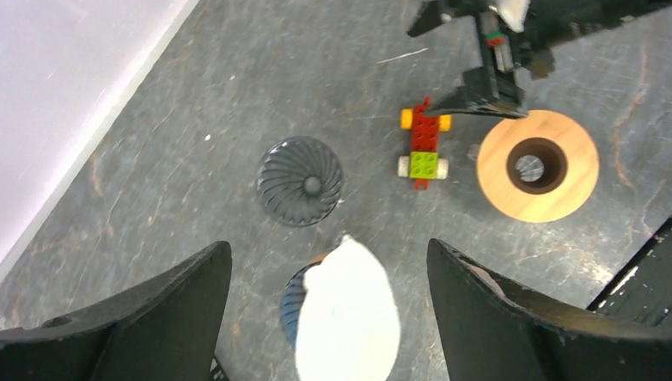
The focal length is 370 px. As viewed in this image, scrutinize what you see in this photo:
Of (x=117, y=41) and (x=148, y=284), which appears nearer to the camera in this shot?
(x=148, y=284)

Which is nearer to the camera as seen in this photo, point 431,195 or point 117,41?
point 431,195

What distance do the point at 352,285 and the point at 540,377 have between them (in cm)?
21.5

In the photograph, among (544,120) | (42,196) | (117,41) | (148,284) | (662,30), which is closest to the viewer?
(148,284)

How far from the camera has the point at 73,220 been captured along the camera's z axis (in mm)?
600

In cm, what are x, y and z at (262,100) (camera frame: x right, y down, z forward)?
(-10.9, -13.3, 55.2)

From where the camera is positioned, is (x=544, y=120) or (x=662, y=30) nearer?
(x=544, y=120)

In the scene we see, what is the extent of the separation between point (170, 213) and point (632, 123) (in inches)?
25.49

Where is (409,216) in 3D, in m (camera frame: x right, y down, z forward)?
(0.100, 0.035, 0.509)

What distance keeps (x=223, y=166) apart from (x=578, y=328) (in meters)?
0.542

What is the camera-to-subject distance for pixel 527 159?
0.450 m

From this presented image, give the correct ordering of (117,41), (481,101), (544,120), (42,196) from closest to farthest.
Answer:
(481,101) < (544,120) < (117,41) < (42,196)

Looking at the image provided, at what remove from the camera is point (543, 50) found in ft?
0.739

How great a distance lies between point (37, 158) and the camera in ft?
1.845

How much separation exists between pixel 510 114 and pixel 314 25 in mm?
366

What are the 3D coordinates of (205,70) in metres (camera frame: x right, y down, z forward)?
(-0.200, -0.183, 0.570)

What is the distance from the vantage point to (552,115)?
0.394m

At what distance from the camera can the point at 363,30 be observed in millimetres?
530

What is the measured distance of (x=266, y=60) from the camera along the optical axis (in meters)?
0.554

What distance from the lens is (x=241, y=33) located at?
562 mm

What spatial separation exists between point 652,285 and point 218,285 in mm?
546

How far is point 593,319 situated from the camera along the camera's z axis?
72 mm

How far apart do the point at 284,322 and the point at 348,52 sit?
380 millimetres
